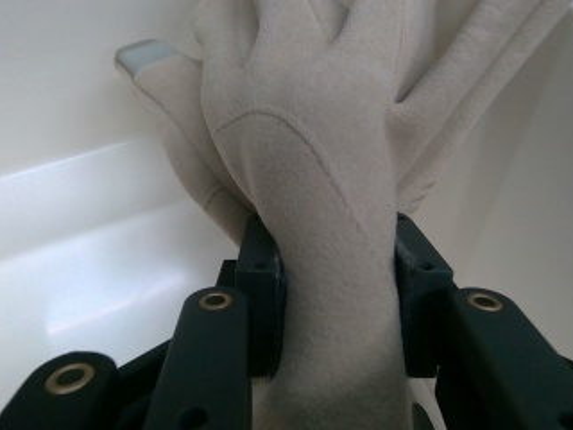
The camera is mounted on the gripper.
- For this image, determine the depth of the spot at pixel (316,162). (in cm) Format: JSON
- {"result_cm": 8.4}
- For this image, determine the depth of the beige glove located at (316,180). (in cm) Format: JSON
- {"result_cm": 8.4}
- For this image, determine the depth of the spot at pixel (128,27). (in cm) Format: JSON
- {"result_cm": 17.5}
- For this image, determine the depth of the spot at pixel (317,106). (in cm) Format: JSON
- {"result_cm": 8.5}
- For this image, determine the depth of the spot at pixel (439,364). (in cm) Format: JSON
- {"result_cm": 7.9}
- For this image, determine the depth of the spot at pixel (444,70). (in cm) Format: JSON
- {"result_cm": 9.8}
